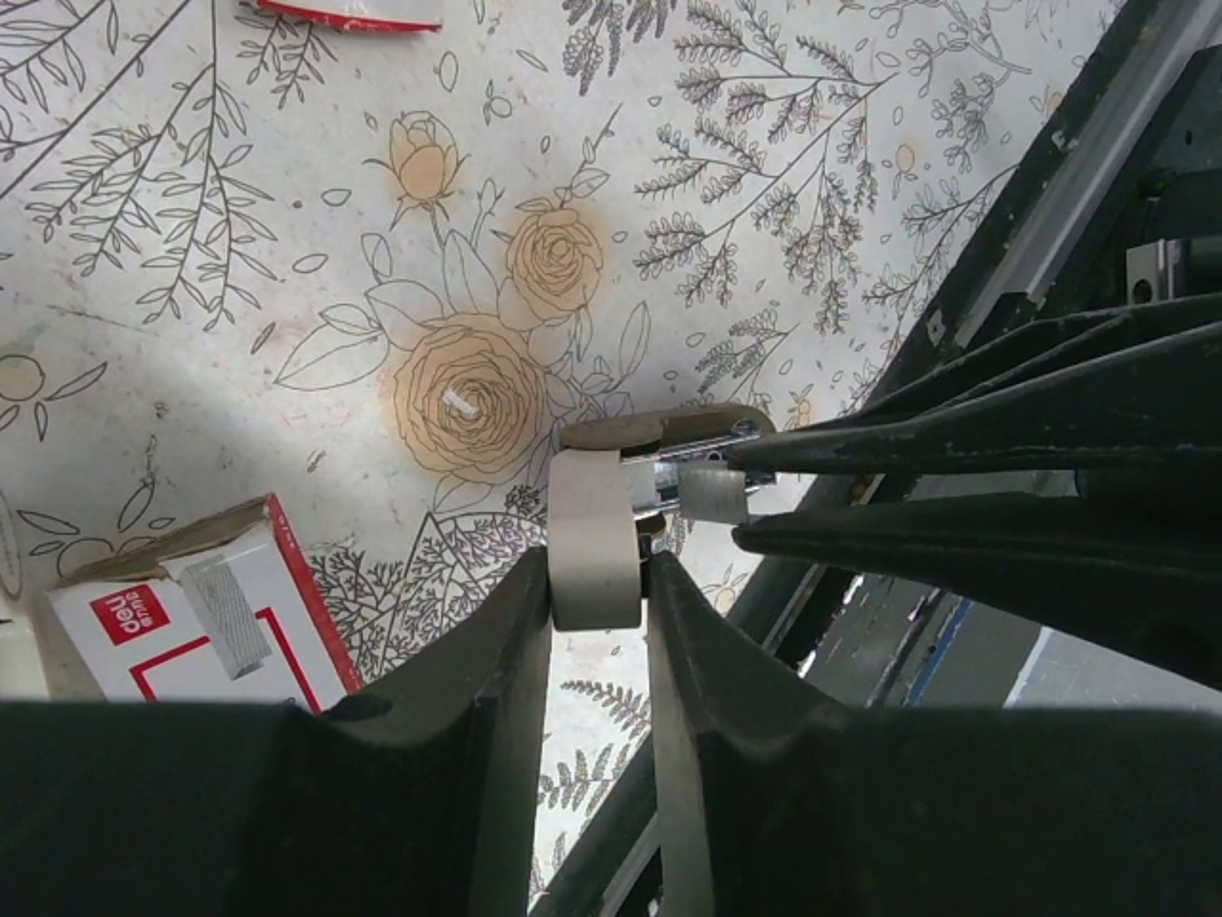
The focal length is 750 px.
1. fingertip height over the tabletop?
48 mm
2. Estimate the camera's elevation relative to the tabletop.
173 mm
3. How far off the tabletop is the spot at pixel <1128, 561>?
122 mm
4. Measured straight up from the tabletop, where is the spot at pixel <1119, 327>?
102 mm
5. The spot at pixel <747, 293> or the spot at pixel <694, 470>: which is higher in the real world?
The spot at pixel <694, 470>
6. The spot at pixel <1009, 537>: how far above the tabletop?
105 mm
